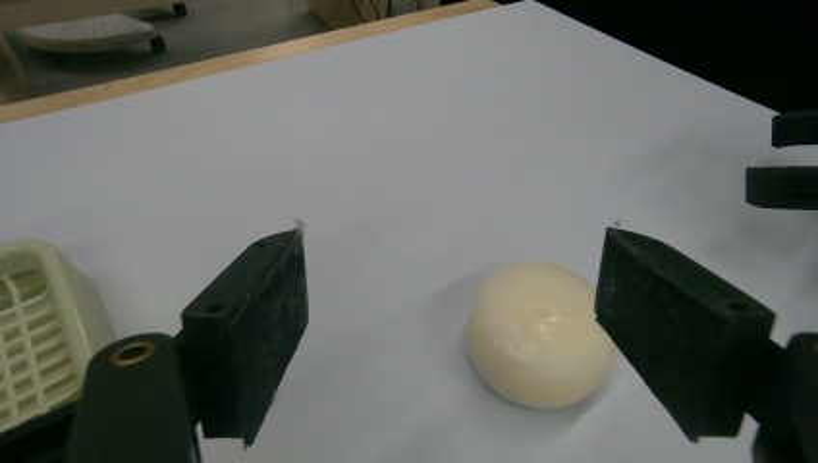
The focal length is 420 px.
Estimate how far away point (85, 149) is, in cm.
29.6
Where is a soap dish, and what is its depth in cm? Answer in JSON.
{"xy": [33, 326], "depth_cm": 19.2}
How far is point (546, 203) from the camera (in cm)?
28.6
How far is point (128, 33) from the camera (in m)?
1.47
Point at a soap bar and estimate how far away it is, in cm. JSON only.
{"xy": [539, 334], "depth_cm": 17.9}
